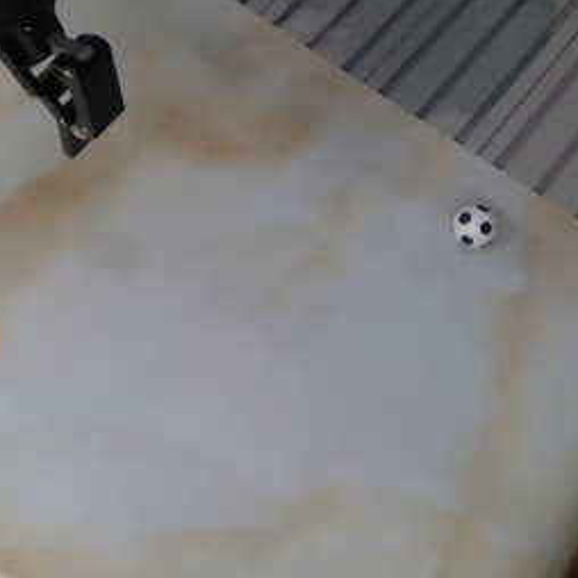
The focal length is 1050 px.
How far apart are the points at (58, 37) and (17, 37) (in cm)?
2.3
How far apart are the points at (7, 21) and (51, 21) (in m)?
0.031
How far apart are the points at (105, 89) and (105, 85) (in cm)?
0.3
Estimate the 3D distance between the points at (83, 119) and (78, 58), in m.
0.045
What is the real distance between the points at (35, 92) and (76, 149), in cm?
5.9
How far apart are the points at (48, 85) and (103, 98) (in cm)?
3.1
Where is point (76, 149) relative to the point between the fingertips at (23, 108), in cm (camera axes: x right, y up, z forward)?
3.5, -2.6, -2.4
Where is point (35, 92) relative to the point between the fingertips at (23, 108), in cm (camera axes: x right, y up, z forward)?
2.0, 0.2, -7.2
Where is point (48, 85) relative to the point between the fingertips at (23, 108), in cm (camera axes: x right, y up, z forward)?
2.7, 0.6, -7.1
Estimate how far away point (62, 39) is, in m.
0.547
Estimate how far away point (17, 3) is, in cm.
52.0
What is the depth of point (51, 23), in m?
0.554
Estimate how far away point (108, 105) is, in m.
0.581
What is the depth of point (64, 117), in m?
0.587
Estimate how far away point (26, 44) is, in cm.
55.3
